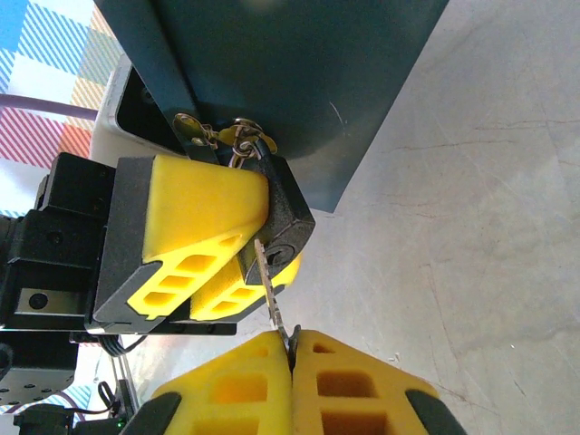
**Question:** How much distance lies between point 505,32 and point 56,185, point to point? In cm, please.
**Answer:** About 20.3 cm, straight-line.

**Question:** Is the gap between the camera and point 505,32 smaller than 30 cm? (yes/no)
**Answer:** yes

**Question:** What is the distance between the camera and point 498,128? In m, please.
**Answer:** About 0.157 m from the camera.

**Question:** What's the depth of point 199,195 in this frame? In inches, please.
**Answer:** About 4.1 in.

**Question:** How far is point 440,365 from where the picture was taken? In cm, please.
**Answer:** Around 15.7 cm.

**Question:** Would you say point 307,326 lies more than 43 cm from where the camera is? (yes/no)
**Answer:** no

